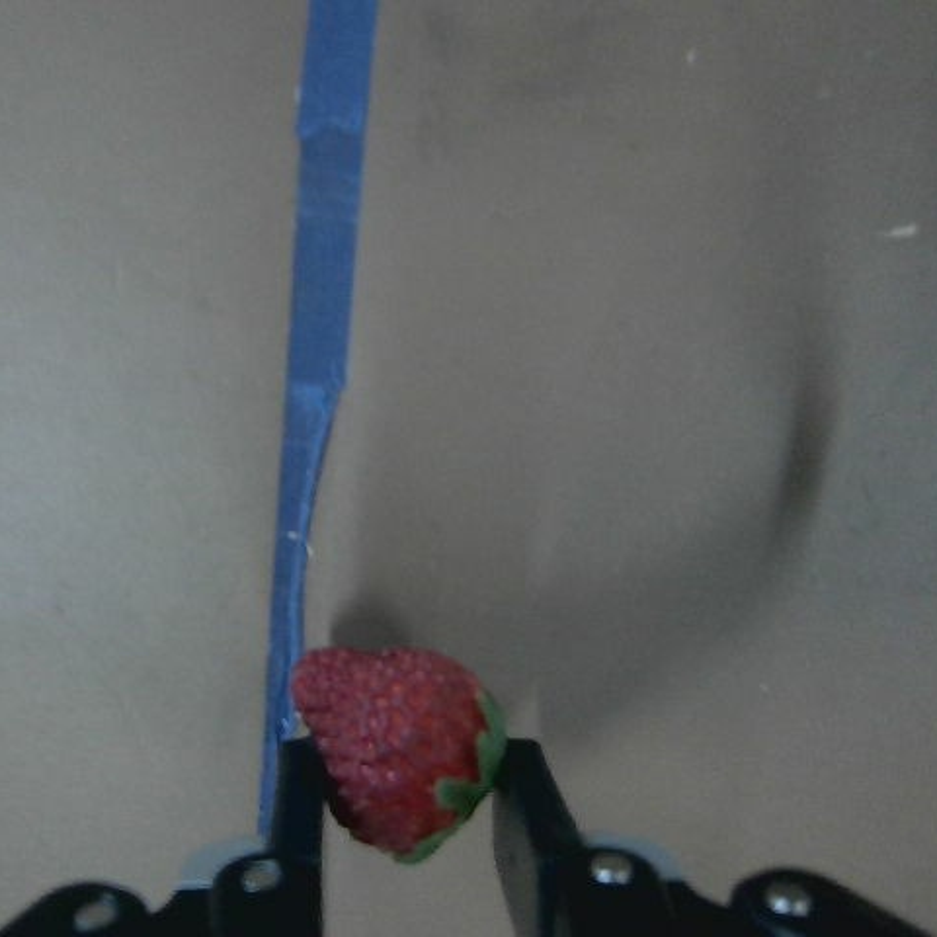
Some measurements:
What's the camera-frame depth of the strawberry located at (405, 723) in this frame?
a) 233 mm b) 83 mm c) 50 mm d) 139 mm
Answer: d
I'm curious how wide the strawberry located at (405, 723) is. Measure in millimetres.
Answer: 29 mm.
